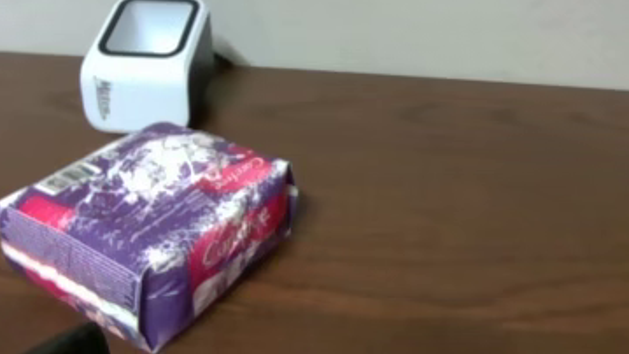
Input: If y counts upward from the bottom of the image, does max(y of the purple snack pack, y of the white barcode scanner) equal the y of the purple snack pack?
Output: no
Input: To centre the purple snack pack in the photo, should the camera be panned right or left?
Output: left
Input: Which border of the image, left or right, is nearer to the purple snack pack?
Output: left
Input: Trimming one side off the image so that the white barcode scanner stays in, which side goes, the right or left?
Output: right
